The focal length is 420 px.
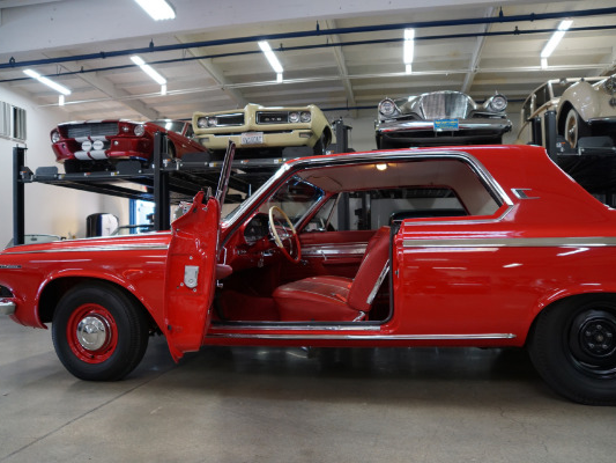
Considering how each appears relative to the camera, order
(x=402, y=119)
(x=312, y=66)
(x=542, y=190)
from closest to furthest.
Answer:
(x=542, y=190) → (x=402, y=119) → (x=312, y=66)

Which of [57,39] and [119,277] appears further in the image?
[57,39]

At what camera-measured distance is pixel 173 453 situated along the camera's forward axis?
6.24ft

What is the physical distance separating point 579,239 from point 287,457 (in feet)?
6.02

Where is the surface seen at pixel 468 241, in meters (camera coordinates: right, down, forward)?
(0.88, 0.05, 2.29)

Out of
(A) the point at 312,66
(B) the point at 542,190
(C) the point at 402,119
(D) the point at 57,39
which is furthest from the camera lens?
(A) the point at 312,66

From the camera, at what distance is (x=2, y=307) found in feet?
9.53

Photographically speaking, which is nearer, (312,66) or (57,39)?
(57,39)

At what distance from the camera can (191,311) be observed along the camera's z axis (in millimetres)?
2411

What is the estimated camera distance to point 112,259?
2.73 metres

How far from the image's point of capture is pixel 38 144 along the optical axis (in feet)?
41.1

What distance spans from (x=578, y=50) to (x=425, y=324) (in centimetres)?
1008

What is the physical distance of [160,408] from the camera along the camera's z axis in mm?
2422

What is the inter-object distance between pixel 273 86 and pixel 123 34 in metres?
4.68

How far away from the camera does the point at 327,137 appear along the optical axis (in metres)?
6.53

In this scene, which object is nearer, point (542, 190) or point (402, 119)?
point (542, 190)

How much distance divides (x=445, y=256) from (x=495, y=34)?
6.40m

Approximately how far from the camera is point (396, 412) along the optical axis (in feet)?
7.46

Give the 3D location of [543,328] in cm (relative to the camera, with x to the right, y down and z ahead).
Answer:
(129, 53, 228)

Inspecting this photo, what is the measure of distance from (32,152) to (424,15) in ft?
36.1

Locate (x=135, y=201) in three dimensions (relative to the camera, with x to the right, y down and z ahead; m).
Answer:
(-6.94, -1.19, 17.32)

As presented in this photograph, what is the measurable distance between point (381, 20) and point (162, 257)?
7.53 m

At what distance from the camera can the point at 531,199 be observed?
2.33m
